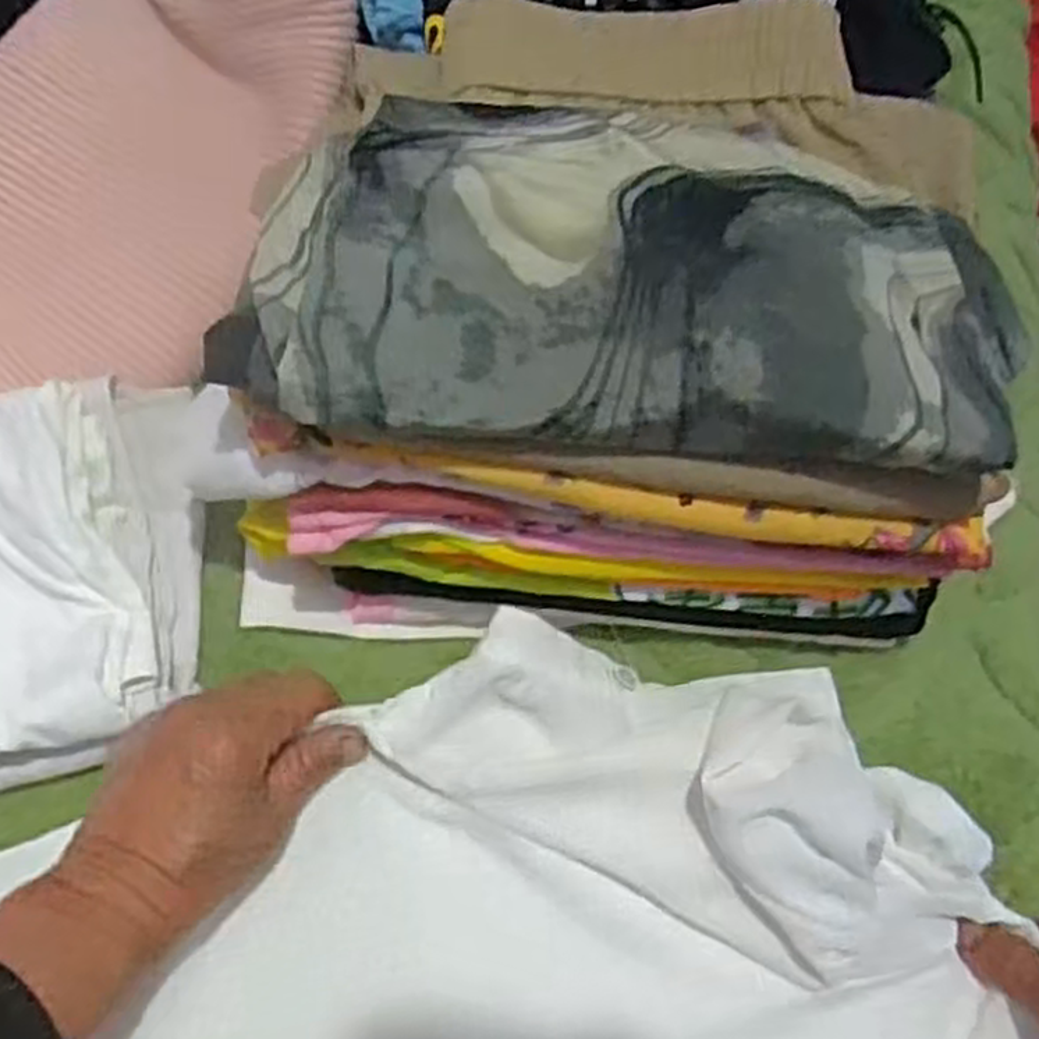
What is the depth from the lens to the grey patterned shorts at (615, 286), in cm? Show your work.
Opposite edges: (241, 286), (1026, 348)
Physical size across the line of sight ≈ 27.0 cm
Size in the image = √((1026 − 241)² + (348 − 286)²) = 787 px
Focal length ≈ 1060 px
Distance = focal length × physical size / size in the image = 1060 × 27.0 / 787 = 36.4 cm
